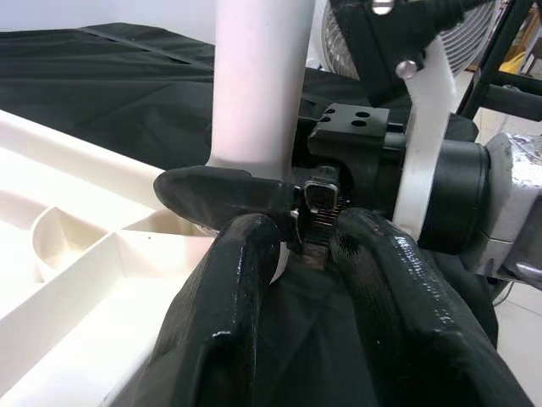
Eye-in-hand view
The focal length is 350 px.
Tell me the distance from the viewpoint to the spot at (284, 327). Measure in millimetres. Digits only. 167
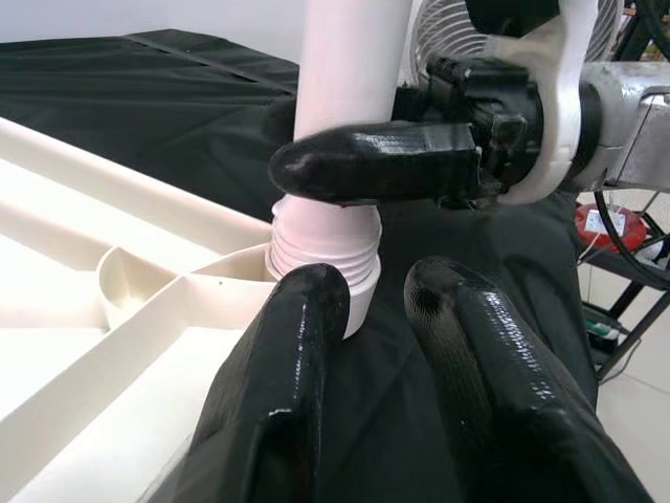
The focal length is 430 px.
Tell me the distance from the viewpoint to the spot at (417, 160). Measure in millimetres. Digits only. 133
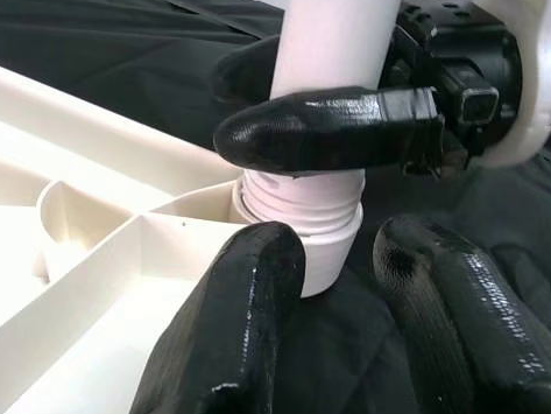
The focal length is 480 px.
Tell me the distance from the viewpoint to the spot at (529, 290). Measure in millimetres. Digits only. 239
